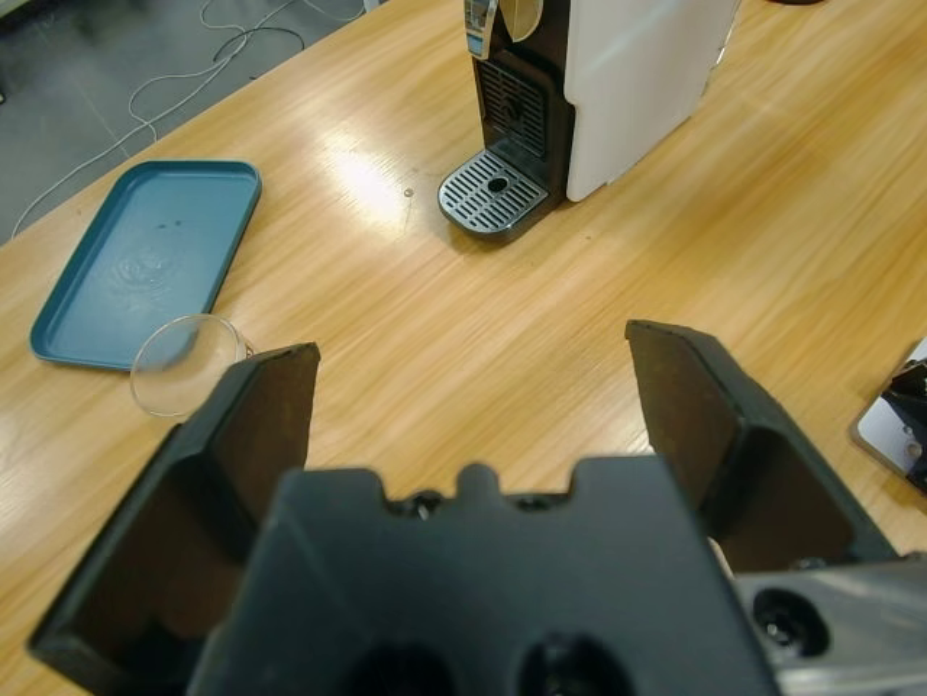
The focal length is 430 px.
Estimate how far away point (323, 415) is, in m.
0.34
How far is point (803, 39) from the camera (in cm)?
45.7
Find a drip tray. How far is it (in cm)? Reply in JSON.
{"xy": [484, 196], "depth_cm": 38.3}
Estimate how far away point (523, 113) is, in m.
0.33
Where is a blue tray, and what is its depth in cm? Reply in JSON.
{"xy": [149, 261], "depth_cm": 41.8}
